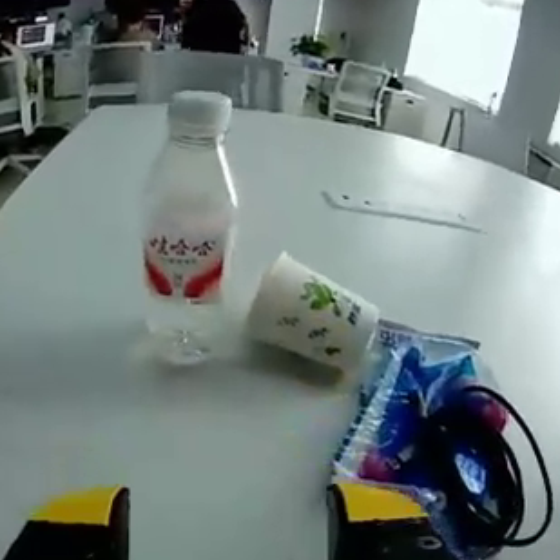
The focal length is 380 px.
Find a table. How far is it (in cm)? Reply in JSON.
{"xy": [183, 434], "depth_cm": 22.7}
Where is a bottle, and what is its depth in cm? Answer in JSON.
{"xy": [187, 234], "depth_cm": 19.5}
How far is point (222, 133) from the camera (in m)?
0.176
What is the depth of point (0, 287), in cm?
30.8
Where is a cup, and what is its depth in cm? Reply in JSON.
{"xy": [310, 312], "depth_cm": 24.5}
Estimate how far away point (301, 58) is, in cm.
290.4
